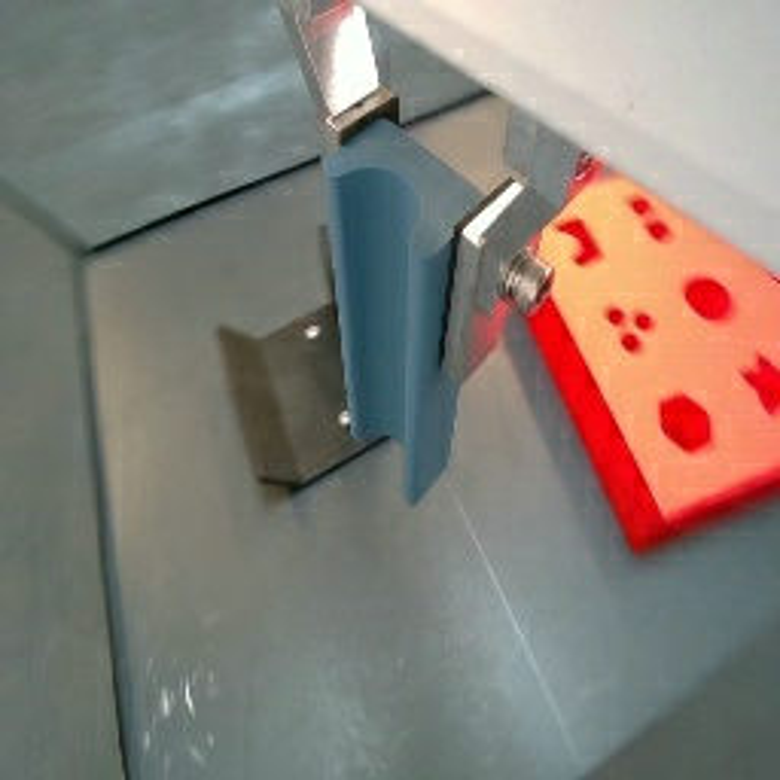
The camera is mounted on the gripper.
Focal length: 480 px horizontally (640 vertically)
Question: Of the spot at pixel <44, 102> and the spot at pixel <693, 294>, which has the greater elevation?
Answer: The spot at pixel <44, 102>.

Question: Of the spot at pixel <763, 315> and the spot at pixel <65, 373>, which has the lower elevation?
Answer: The spot at pixel <65, 373>.

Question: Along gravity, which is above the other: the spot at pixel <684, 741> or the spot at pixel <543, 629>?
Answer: The spot at pixel <684, 741>.

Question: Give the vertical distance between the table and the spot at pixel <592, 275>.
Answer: 5.0 centimetres.

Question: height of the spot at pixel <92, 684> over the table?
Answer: 1.8 centimetres.

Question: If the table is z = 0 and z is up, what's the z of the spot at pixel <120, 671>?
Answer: 0.0 centimetres.

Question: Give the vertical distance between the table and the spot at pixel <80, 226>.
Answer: 1.8 centimetres.

